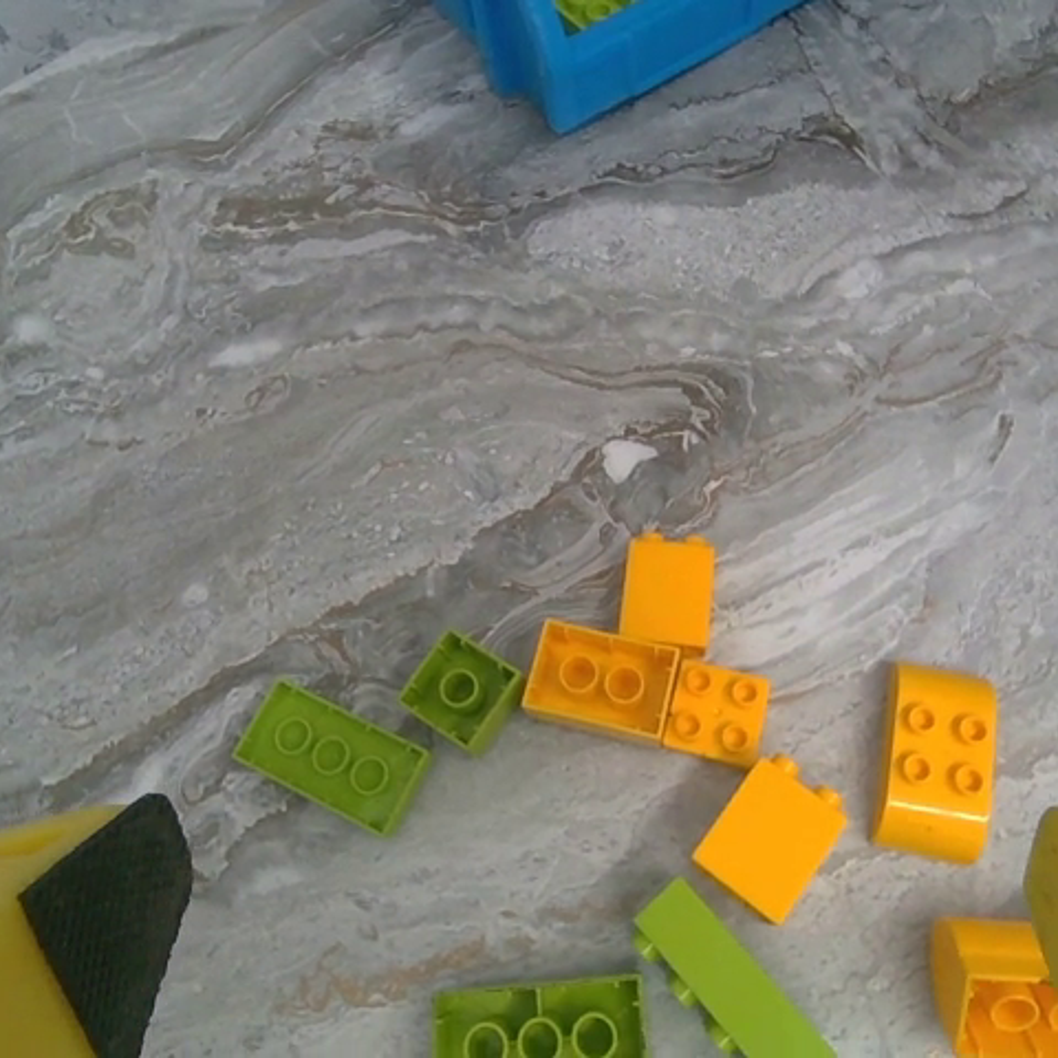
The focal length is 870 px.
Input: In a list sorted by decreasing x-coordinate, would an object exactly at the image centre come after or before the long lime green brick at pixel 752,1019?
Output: After.
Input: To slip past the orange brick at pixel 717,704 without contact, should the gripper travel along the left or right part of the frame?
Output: Left.
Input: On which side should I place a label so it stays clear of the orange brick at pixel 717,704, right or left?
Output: Left.
